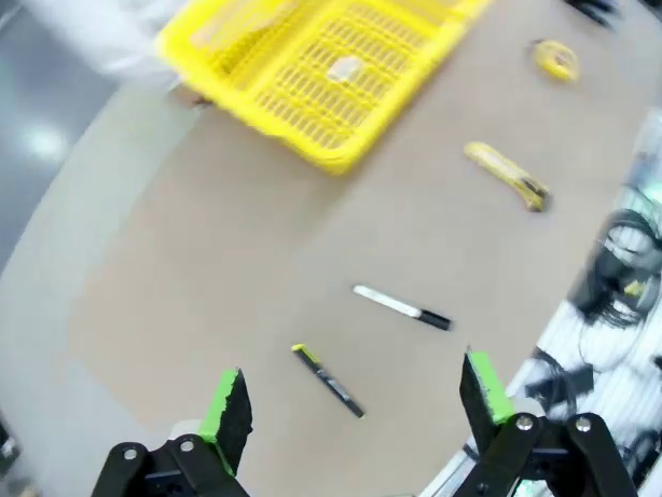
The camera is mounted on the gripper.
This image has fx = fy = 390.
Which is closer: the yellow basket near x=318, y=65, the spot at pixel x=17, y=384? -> yellow basket near x=318, y=65
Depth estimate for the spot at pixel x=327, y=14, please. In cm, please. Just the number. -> 53.6
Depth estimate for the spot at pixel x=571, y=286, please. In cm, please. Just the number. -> 48.8
